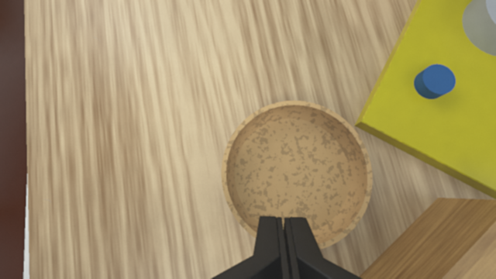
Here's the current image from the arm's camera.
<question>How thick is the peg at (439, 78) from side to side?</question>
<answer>1.7 cm</answer>
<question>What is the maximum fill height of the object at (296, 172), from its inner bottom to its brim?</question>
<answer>1.4 cm</answer>
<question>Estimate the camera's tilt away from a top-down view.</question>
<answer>11°</answer>
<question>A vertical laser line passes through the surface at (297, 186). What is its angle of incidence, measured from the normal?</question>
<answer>0°</answer>
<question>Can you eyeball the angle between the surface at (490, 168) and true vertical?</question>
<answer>90°</answer>
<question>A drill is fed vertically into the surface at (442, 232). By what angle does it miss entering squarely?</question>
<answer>90°</answer>
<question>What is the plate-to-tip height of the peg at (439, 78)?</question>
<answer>0.8 cm</answer>
